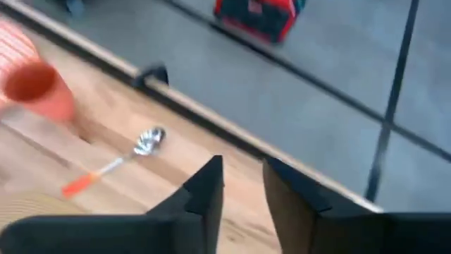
Query: Where does the spoon @ column 151, row 138 sit laterally compared with the fingertips, in meters? Use signs: + is right.
Result: -0.156
Query: I want to know how far the orange cup @ column 35, row 89 is from the camera. I need it in meters.
Result: 0.389
Query: How far is the spoon @ column 151, row 138 in front of your fingers, counting only the gripper's forward direction, in meters?
Result: 0.325
Query: How big is the sideways gap from the hand to the orange cup @ column 35, row 89, and which way, in meters? Use signs: + is right.
Result: -0.334
